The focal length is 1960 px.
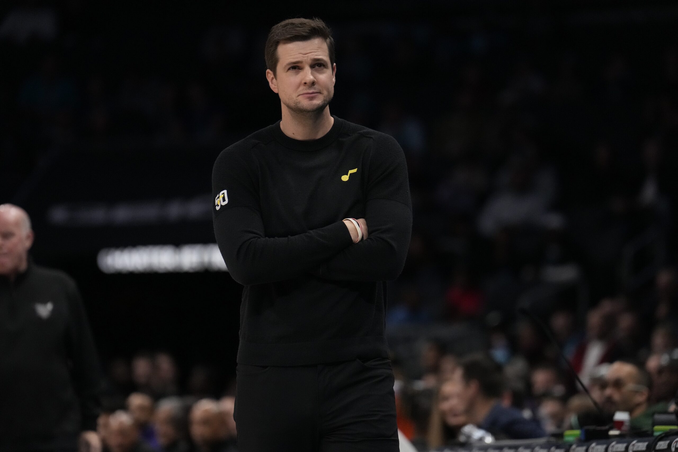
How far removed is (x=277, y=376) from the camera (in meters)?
6.00

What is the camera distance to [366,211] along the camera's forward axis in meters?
6.42

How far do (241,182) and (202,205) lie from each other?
17481 mm

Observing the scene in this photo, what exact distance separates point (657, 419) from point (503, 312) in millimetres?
13627

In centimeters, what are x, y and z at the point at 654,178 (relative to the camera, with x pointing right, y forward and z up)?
(360, 2241, 55)

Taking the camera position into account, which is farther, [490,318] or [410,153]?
[410,153]

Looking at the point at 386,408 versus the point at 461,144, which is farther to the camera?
the point at 461,144

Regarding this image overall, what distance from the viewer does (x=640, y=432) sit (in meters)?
8.34

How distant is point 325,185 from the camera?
636cm

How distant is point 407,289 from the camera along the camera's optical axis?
22.9 m

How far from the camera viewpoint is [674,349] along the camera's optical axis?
620 inches

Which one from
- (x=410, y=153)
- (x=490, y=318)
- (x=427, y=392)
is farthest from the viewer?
(x=410, y=153)

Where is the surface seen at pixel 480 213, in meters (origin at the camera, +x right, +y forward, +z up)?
(1.79, 24.94, 0.15)

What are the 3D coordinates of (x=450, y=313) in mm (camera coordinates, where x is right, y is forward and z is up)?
(1257, 22109, -987)

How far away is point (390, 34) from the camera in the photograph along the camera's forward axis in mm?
30969

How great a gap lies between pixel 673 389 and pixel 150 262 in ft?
41.8

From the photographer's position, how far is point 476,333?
20.9 m

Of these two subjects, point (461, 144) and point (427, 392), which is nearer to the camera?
point (427, 392)

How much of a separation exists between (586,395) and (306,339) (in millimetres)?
8154

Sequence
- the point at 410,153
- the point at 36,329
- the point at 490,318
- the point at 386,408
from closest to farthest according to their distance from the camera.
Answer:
the point at 386,408
the point at 36,329
the point at 490,318
the point at 410,153

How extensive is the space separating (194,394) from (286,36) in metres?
20.0

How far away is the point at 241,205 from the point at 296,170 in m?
0.22

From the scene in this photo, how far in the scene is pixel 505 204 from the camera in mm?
24375
